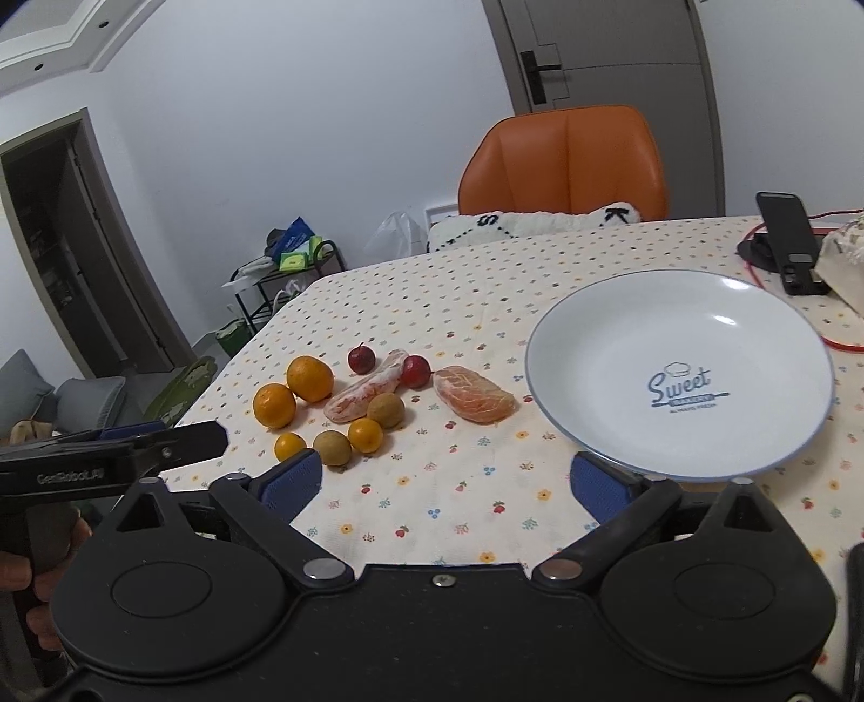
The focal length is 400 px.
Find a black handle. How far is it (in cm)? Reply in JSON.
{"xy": [532, 72], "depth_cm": 129.9}
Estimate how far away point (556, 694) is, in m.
0.03
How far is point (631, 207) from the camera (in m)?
0.64
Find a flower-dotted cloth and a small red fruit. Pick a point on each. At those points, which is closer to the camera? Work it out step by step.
Flower-dotted cloth: at (448, 491), depth ≈ 23.1 cm
Small red fruit: at (415, 369), depth ≈ 31.6 cm
Depths: 23.1 < 31.6
Closer to the camera: flower-dotted cloth
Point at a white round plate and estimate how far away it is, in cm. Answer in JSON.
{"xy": [694, 376], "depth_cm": 23.5}
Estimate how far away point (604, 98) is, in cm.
129.6
